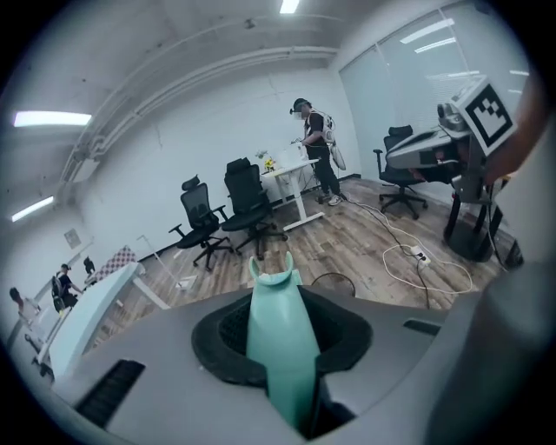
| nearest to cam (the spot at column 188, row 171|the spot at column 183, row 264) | the spot at column 183, row 264 |
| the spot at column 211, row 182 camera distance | 2.37 m |
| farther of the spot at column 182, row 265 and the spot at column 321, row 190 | the spot at column 321, row 190 |
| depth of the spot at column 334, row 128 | 2.28 m |
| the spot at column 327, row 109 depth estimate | 2.11 m |
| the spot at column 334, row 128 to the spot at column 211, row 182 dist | 2.78 m |
